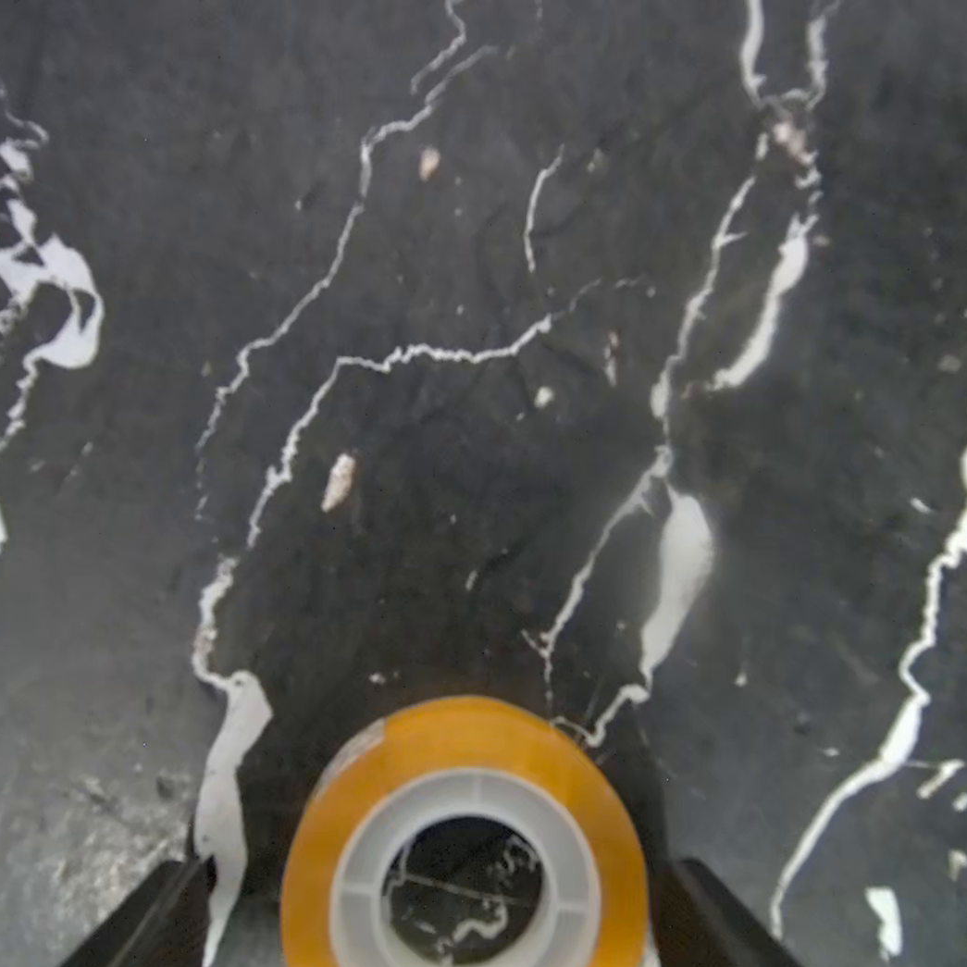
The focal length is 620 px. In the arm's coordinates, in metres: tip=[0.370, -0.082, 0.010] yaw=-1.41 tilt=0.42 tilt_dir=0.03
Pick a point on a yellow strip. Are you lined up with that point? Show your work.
Yellow strip: pixel (445, 734)
Going straight down, the gripper lands at: (435, 882)
Error right in the image ≈ 0.001 m
Error up in the image ≈ 0.025 m
Image right, in the arm's axes = (cos(yaw), sin(yaw)) = (cos(-1.41), sin(-1.41)) = (0.160, -0.987)
Image up, in the arm's axes = (-sin(yaw), cos(yaw)) = (0.987, 0.160)
Move = error right · image right + error up · image up = 0.001 · (0.160, -0.987) + 0.025 · (0.987, 0.160) = (0.025, 0.003) m
Goal = tip + move = (0.370, -0.082) + (0.025, 0.003) = (0.395, -0.079) m
Distance to move = √(0.025² + 0.003²) = 0.025 m
Lined up (within 0.02 m)? 0.025 ≥ 0.02, so no
